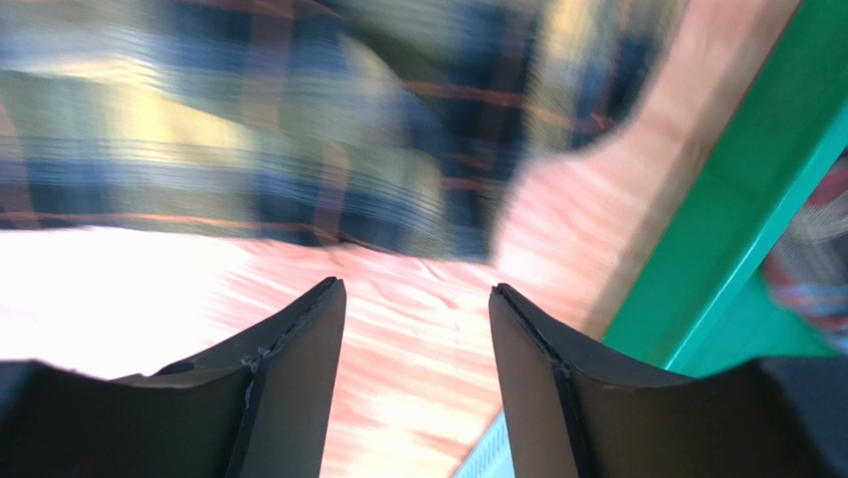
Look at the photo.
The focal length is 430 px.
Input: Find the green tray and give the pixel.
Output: (x=736, y=199)
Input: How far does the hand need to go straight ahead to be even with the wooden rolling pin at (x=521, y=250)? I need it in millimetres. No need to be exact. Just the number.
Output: Wooden rolling pin not found
